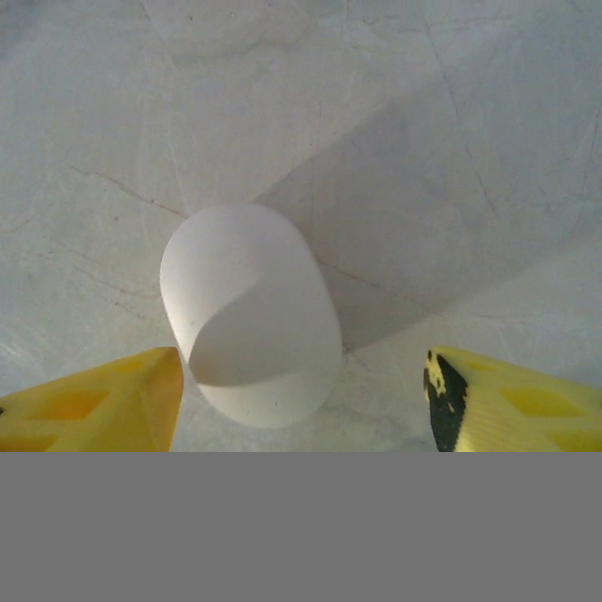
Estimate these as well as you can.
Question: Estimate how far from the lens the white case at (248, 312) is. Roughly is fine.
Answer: About 9 cm

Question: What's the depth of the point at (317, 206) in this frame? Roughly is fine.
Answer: About 11 cm

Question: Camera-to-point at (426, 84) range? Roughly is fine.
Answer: About 11 cm

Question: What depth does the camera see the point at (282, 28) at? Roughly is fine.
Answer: About 11 cm

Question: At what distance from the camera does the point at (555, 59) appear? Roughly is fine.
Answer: About 11 cm

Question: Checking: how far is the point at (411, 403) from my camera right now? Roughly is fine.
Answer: About 11 cm

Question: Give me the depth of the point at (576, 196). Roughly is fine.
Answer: About 11 cm

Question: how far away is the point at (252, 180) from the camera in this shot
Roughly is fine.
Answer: About 12 cm

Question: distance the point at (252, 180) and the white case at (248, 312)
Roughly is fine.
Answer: About 4 cm

